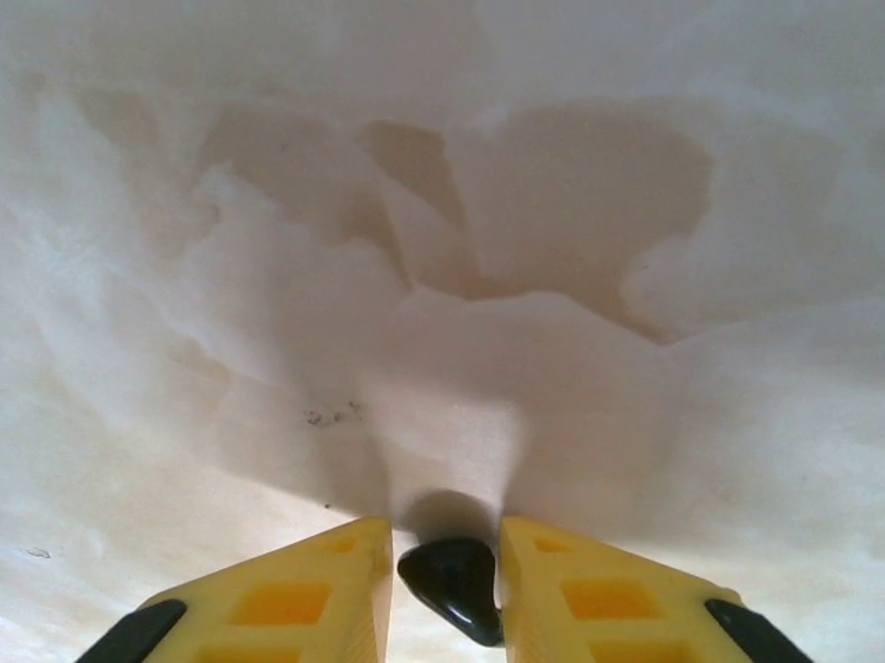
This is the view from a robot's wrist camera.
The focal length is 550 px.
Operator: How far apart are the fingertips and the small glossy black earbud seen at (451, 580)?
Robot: 6 millimetres
